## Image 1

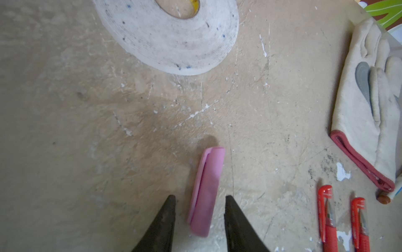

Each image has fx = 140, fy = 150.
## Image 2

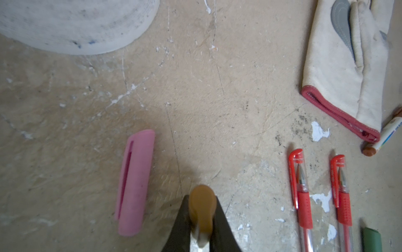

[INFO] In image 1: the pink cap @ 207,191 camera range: 4in
